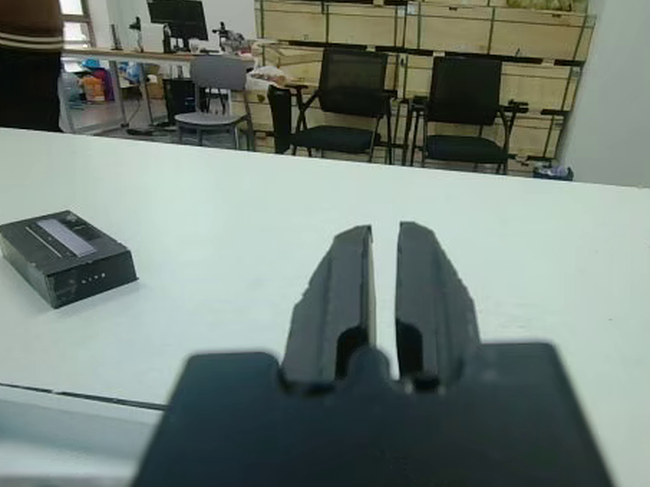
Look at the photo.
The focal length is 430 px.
Query: Of the lid seen at (65, 259) and the box seen at (25, 436), is the latter farther from the camera? Yes or no?
Result: no
Query: am i right that the spot at pixel (520, 335) is further from camera than the spot at pixel (19, 283)
Yes or no?
Result: no
Query: What's the camera's distance to the spot at pixel (124, 233)?
Result: 43.4 cm
Query: Of the spot at pixel (518, 300) and the spot at pixel (442, 25), which one is farther from the camera?
Result: the spot at pixel (442, 25)
Query: Which of the spot at pixel (388, 6) and the spot at pixel (132, 72) is at the front, depth-wise?
Result: the spot at pixel (388, 6)
Query: Tell me how far it is between the box seen at (25, 436) and the lid seen at (65, 259).
Result: 14.9 cm
